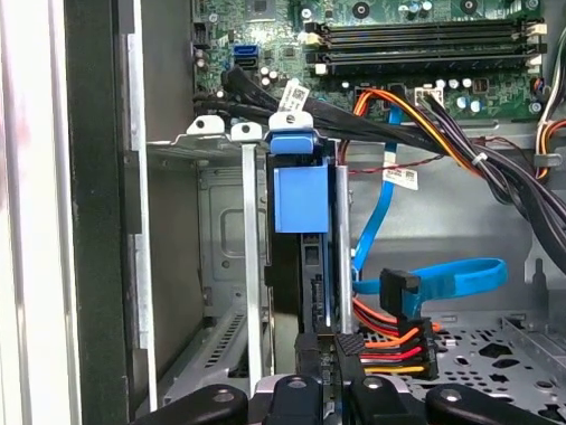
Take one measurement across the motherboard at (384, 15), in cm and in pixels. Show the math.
True size ~ 24.2 cm
Edge pixels: (195, 15), (540, 15)
Size in pixels = 540 - 195 = 345 px
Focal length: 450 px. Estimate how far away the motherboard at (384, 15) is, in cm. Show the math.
Distance = focal length * true size / size in pixels = 450 * 24.2 / 345 = 31.6 cm
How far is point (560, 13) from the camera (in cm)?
31.4
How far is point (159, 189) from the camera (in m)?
0.239
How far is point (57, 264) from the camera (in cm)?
34.6
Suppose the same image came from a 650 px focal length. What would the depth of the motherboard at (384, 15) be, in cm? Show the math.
Distance = focal length * true size / size in pixels = 650 * 24.2 / 345 = 45.6 cm
